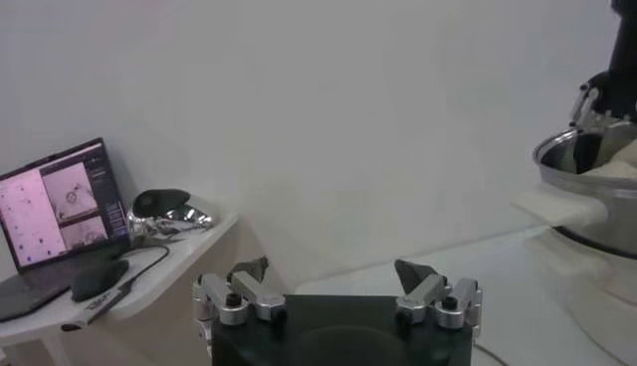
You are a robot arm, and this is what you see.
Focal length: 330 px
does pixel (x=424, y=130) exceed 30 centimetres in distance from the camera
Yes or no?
yes
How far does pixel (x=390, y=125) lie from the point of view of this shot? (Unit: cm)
about 65.1 centimetres
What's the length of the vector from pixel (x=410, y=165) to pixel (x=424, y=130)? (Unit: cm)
about 7.4 centimetres
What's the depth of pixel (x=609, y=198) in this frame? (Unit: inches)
about 11.1 inches
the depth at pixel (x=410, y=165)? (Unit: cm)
about 66.5 centimetres
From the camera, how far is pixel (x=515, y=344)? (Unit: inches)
about 16.3 inches
